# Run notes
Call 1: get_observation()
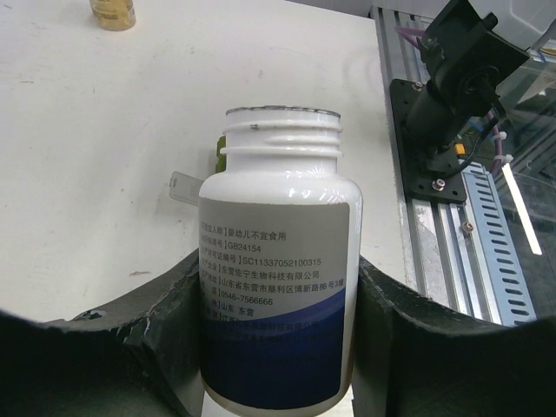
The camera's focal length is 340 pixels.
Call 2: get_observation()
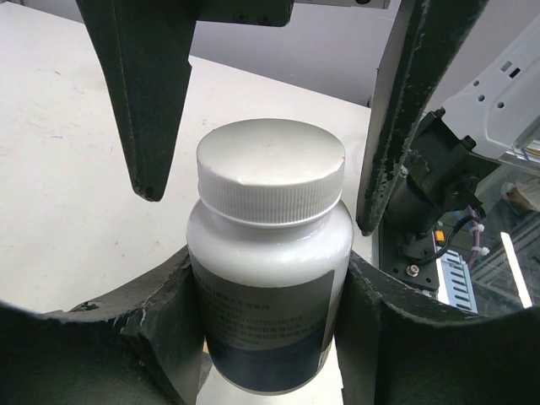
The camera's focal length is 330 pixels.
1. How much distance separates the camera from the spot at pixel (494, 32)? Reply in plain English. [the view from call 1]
It's roughly 10.9 inches from the lens.
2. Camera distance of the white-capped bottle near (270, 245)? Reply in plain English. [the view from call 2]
Approximately 3.2 inches.
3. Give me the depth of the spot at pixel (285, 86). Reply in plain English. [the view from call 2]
Estimated at 23.7 inches.
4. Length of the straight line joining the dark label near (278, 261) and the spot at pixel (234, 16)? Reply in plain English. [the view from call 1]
Straight line: 20.3 inches.
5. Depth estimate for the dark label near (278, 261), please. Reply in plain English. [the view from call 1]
Looks like 3.3 inches.
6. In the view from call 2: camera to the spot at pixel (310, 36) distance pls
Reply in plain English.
It's 23.3 inches away.
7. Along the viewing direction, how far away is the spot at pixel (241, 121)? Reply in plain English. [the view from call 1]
Its depth is about 3.6 inches.
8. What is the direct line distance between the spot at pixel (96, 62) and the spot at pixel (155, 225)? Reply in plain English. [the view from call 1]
Estimated: 9.4 inches.
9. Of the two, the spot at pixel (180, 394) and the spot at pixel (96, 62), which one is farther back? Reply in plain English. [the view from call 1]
The spot at pixel (96, 62), by depth.
